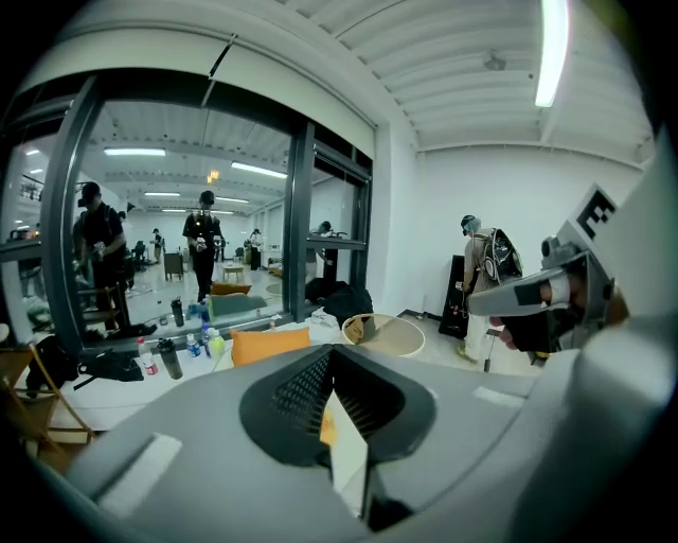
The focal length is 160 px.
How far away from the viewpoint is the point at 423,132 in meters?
1.834

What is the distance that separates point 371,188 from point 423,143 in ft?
4.647

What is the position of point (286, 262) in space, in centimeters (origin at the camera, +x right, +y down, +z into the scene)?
(-41.9, -6.6, 129.5)

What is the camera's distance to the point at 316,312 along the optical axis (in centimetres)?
137.4

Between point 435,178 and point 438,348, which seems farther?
point 435,178

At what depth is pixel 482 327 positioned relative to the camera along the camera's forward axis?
119.7 cm

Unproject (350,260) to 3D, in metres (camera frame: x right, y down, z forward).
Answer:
(0.165, -0.126, 1.999)

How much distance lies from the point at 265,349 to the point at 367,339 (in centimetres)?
103.5

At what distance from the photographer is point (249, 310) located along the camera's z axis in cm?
142.8

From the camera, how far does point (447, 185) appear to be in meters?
1.960

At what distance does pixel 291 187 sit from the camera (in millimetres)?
1194

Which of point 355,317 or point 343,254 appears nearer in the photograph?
point 355,317

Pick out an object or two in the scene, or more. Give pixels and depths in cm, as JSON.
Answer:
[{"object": "white wall", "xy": [440, 212], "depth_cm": 209.6}, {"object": "orange pillow", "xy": [270, 345], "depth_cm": 63.0}]

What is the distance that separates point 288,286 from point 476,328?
6.029 feet

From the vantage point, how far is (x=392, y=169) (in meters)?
1.557

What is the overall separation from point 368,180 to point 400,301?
1.638 m

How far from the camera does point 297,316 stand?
4.114 ft

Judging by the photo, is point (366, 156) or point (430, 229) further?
point (430, 229)
